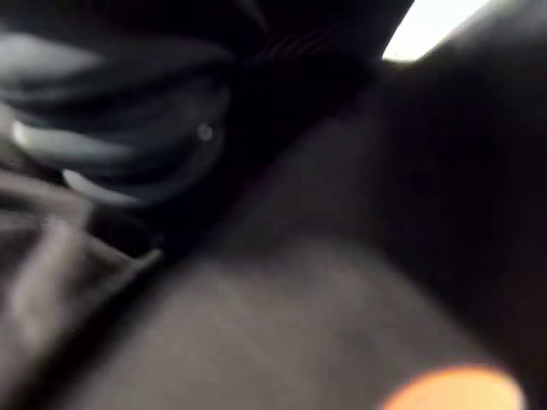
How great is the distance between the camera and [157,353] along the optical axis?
79 mm

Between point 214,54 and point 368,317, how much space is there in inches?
3.71

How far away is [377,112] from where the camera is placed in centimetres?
9.1

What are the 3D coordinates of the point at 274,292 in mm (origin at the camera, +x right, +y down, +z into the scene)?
(5, 25, 88)

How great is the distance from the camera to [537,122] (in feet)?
0.353

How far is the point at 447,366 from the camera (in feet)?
0.257

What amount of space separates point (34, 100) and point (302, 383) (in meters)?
0.112

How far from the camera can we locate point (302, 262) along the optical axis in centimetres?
9.2

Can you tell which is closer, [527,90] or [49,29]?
[49,29]

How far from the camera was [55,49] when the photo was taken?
0.070 metres

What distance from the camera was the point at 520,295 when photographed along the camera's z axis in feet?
0.283

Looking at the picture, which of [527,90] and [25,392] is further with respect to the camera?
[527,90]

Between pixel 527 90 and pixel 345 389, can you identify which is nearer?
pixel 345 389

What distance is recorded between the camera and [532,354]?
79 mm

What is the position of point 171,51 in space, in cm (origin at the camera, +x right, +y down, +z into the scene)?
(-2.5, -4.7, 7.7)

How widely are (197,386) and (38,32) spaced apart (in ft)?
0.334

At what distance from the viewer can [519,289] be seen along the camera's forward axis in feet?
0.286

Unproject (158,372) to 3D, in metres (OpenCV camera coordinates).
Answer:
(-0.028, 0.044, 0.077)

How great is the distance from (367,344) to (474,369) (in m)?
0.031

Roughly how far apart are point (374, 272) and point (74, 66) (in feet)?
0.352

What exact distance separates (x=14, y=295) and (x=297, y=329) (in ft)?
0.271
